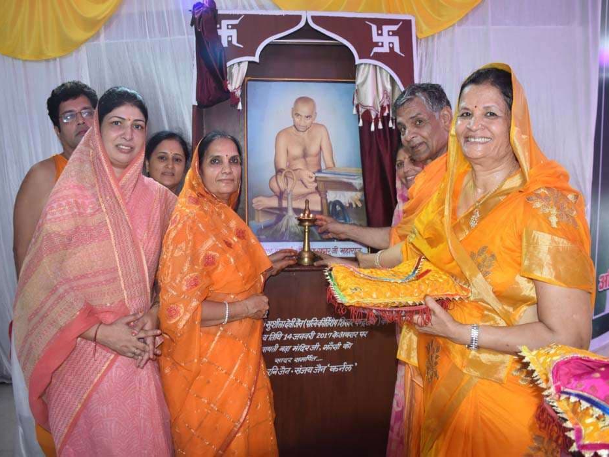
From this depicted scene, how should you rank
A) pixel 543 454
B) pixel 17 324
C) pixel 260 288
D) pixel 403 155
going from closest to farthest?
pixel 543 454 < pixel 17 324 < pixel 260 288 < pixel 403 155

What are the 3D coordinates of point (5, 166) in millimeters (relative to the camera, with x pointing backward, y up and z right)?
(-4230, 538, -2605)

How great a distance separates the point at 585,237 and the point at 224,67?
2871mm

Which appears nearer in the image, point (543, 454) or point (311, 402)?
point (543, 454)

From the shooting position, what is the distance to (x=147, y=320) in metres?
2.16

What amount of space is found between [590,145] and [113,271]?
4.24m

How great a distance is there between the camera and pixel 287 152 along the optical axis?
406 centimetres

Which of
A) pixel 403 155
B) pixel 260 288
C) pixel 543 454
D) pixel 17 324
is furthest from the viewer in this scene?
pixel 403 155

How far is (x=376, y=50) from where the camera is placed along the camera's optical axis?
385cm

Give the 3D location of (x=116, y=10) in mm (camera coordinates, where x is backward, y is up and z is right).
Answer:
(-3989, 1788, -1544)

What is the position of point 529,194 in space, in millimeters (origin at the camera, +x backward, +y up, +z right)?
(-1652, 116, 762)

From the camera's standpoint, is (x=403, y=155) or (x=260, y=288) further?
(x=403, y=155)

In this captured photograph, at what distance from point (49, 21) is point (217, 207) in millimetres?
2691

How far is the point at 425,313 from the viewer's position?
1.72m

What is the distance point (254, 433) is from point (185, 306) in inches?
30.2

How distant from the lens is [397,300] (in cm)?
167

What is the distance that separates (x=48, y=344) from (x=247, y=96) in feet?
8.41

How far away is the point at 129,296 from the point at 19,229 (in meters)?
1.18

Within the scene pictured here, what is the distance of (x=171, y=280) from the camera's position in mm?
2193

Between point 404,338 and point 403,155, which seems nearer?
point 404,338

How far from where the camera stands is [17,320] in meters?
2.15

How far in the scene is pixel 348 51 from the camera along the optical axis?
406 centimetres

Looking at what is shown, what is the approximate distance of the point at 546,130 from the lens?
14.3 ft
